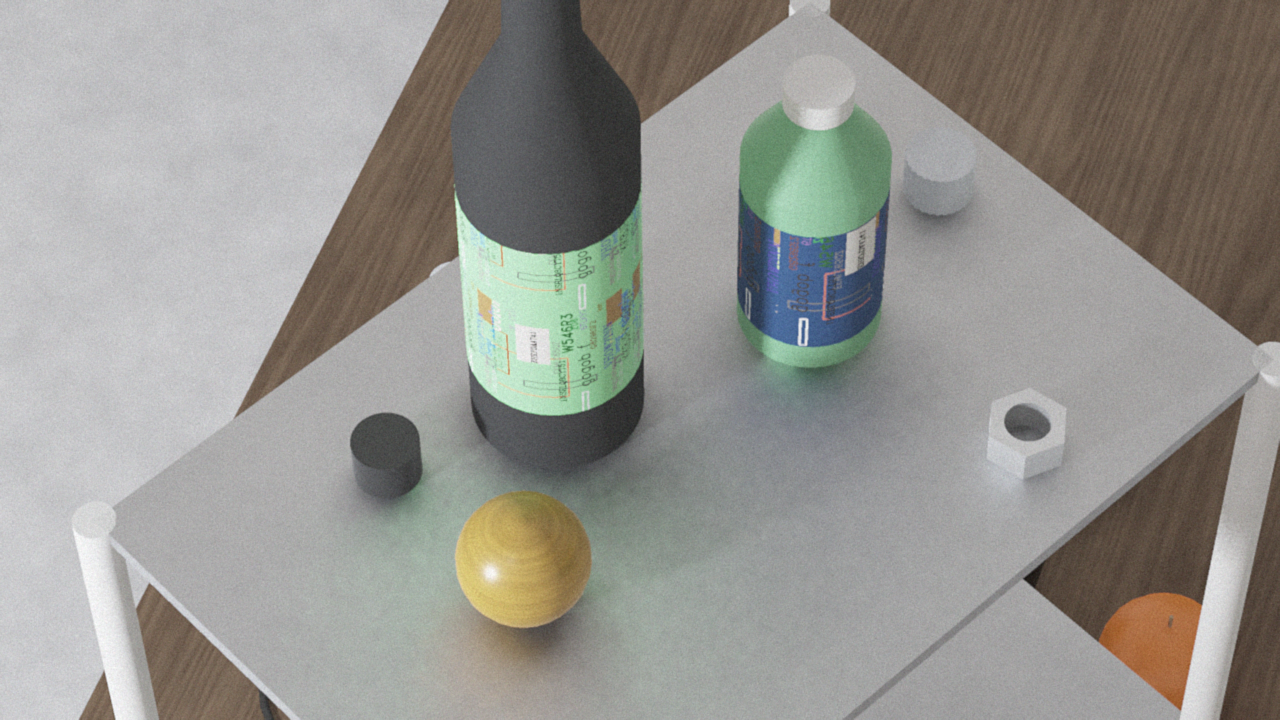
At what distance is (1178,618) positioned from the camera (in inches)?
89.64

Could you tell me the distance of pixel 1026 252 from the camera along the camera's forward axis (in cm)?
173.3

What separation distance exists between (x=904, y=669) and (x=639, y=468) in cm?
15.0

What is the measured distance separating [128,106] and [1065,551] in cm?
133.0

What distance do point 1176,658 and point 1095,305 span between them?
1.953ft

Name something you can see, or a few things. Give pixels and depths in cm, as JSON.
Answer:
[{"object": "bottle", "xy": [813, 220], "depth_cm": 161.3}, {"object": "cylinder", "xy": [386, 455], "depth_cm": 164.3}]

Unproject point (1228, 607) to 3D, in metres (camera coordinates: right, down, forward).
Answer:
(0.281, 0.118, 1.840)

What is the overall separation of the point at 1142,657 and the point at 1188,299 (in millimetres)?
589

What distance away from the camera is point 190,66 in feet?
11.42

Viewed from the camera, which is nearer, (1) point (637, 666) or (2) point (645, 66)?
(1) point (637, 666)

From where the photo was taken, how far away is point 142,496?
5.440 ft

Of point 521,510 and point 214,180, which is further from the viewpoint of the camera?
point 214,180

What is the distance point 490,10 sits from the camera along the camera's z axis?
2.66 m

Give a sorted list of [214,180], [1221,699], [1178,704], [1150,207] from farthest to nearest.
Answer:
[214,180] > [1150,207] > [1178,704] > [1221,699]

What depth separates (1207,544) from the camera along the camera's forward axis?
2.40 meters

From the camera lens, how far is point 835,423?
1.68 metres

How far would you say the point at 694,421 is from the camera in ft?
5.51

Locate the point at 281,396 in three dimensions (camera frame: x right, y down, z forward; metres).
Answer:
(-0.157, 0.016, 1.689)
